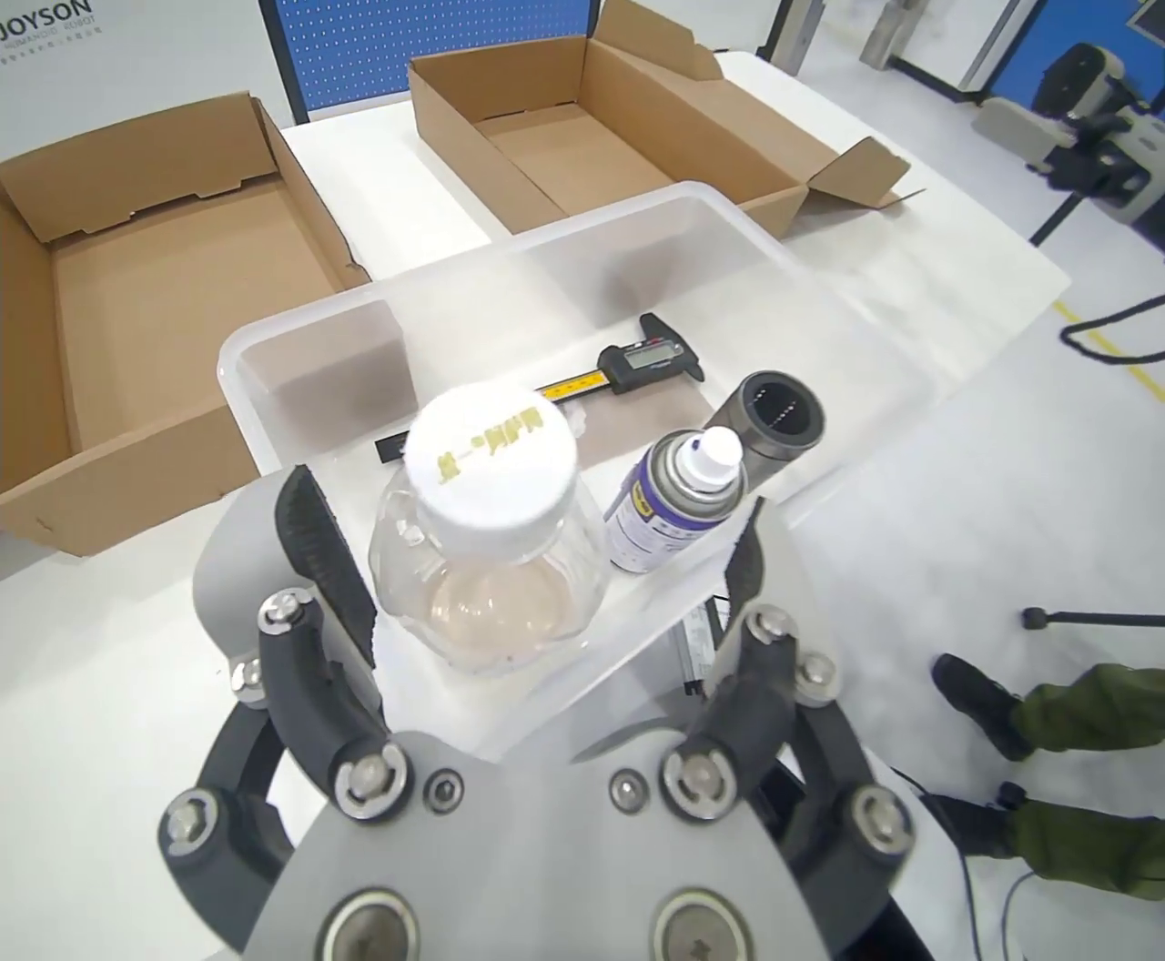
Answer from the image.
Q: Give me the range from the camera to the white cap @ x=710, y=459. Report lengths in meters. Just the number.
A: 0.163
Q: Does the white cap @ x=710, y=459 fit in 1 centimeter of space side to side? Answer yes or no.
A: no
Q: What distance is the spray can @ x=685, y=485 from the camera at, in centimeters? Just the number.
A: 17.0
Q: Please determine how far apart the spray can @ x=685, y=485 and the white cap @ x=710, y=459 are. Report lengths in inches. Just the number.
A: 0.6
